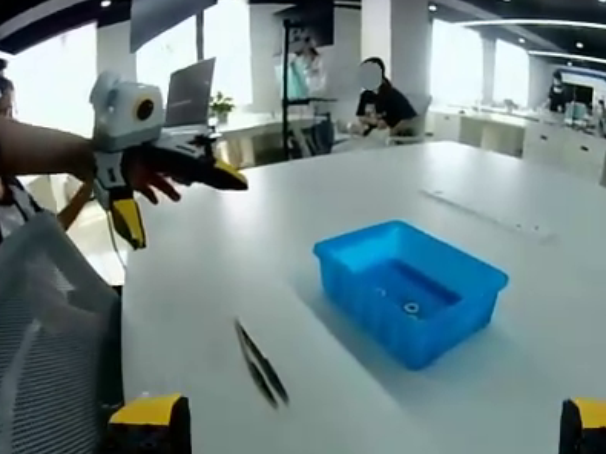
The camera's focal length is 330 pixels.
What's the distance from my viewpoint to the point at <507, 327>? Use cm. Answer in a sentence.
The distance from the camera to the point at <507, 327> is 25.5 cm.
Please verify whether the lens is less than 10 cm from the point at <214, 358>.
no
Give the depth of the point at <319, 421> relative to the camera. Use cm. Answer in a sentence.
In this image, the depth of the point at <319, 421> is roughly 20.2 cm.
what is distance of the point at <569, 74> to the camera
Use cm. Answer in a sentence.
Seen from the camera, the point at <569, 74> lies at a depth of 365.2 cm.
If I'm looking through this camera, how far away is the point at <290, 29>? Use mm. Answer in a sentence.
In this image, the depth of the point at <290, 29> is roughly 1904 mm.
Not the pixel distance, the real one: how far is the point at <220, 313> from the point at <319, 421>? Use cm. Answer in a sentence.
In the real scene, the point at <220, 313> and the point at <319, 421> are separated by 17.3 cm, point to point.
